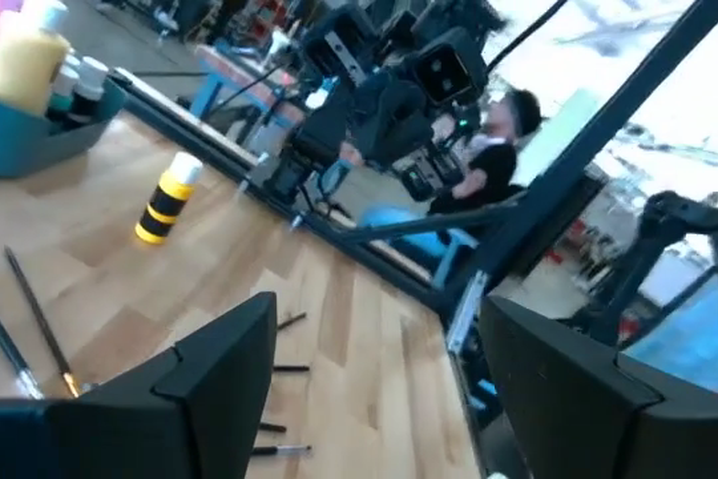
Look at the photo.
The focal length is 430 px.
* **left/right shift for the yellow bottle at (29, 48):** Left: 26.7 cm.
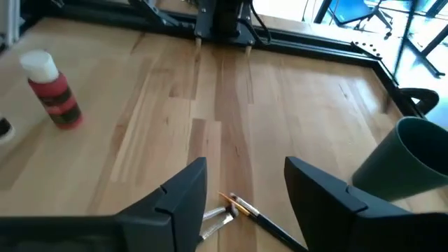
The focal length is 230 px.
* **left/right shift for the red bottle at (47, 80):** Left: 20.6 cm.
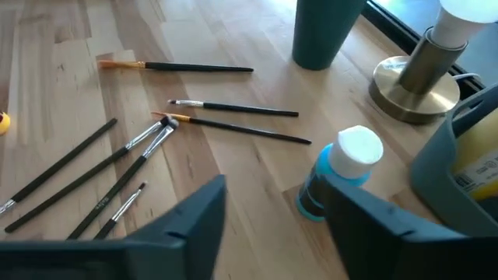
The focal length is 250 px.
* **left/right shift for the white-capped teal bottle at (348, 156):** Right: 4.2 cm.
